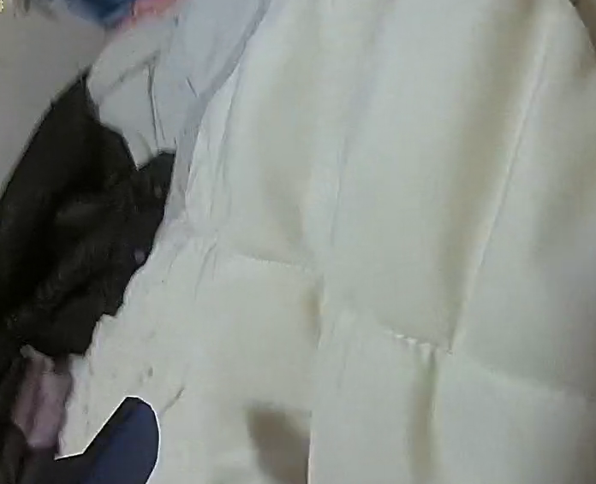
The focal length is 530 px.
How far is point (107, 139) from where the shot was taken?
1.03 meters

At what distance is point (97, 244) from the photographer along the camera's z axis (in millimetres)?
838

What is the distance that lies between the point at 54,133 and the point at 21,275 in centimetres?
28.5

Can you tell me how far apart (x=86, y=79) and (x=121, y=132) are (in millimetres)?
204

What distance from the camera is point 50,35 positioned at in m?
1.32

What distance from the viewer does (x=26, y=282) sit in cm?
92.1

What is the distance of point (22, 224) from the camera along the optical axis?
2.966 ft

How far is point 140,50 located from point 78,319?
57.5cm

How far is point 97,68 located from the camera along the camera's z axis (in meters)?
1.10

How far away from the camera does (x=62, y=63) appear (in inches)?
55.47

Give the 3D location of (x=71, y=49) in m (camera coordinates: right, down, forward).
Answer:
(-0.673, -0.557, 1.367)

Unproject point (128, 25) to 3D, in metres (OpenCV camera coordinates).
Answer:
(-0.406, -0.500, 1.110)

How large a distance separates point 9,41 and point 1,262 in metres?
0.82

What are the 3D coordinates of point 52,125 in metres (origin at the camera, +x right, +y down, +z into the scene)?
(-0.504, -0.236, 0.974)

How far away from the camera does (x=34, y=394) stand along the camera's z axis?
81.4cm

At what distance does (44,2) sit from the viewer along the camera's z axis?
4.036 ft
